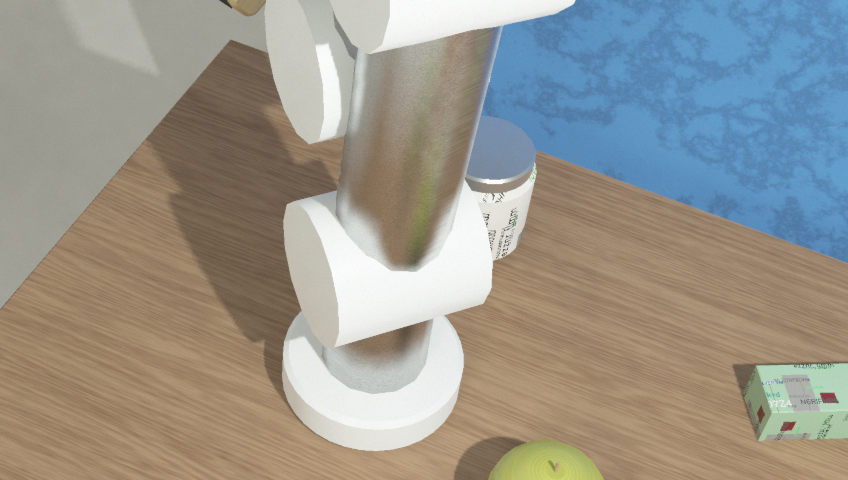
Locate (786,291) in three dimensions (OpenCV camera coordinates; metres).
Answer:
(0.300, 0.043, 1.139)

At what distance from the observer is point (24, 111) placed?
2.075 metres

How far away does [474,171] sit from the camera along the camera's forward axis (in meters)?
1.059

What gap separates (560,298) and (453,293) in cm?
22.0

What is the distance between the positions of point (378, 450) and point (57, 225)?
42.17 inches

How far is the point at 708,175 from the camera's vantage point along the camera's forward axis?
4.378 feet

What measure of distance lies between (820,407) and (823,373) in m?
0.033

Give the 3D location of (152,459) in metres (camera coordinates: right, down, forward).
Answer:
(-0.192, 0.155, 0.969)

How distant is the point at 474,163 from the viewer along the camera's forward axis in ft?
3.495

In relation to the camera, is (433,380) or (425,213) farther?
(433,380)

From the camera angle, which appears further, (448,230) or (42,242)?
(42,242)

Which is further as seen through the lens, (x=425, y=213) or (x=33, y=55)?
(x=33, y=55)

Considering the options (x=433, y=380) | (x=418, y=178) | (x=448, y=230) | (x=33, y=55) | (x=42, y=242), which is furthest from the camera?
(x=33, y=55)

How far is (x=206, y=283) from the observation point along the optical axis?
1082mm

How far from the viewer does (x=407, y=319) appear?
91.0 centimetres

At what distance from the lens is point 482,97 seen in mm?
789

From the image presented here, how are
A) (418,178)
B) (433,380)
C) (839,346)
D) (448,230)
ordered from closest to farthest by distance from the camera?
(418,178) < (448,230) < (433,380) < (839,346)

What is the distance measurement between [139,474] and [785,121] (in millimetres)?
665

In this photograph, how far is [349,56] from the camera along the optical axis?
79.9 cm

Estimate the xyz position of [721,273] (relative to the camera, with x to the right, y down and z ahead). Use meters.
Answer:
(0.248, 0.028, 1.145)

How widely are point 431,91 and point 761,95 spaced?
1.917 feet

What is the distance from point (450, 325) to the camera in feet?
3.397

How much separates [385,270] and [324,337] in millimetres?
74
